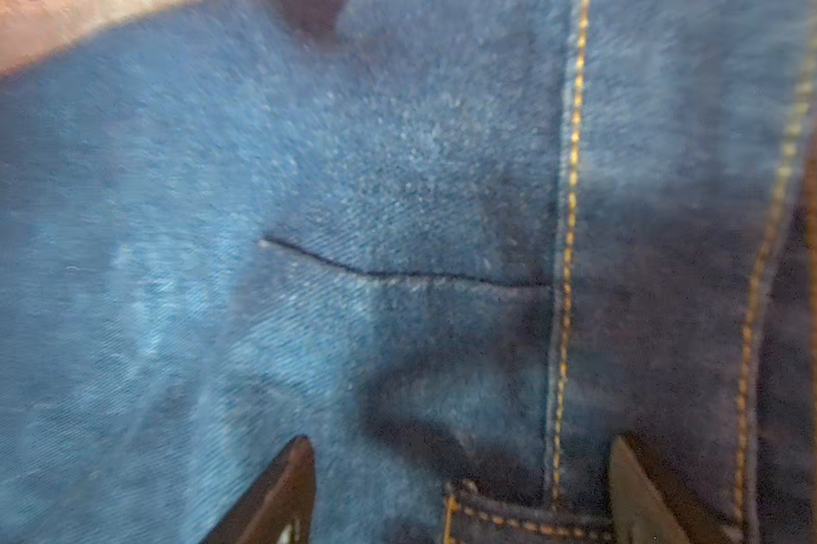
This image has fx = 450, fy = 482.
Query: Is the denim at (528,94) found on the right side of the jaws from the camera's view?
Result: yes
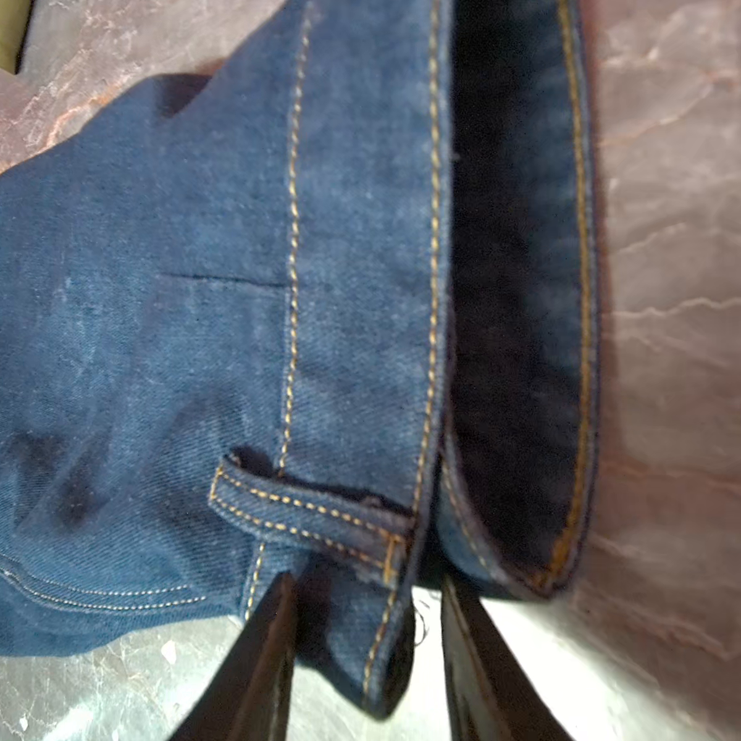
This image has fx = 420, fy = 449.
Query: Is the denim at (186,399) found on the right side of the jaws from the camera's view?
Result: no
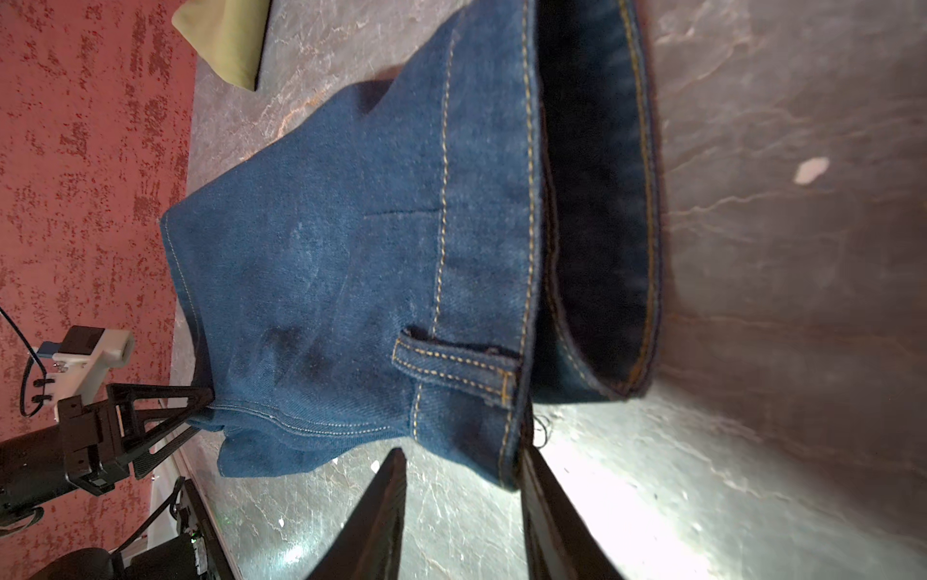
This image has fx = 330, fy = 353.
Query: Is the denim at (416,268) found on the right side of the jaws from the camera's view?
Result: no
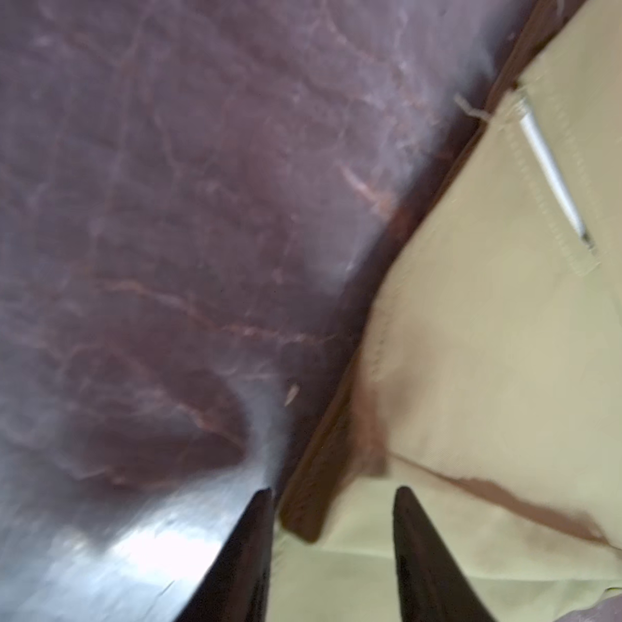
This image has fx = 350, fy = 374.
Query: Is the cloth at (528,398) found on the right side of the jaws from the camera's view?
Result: yes
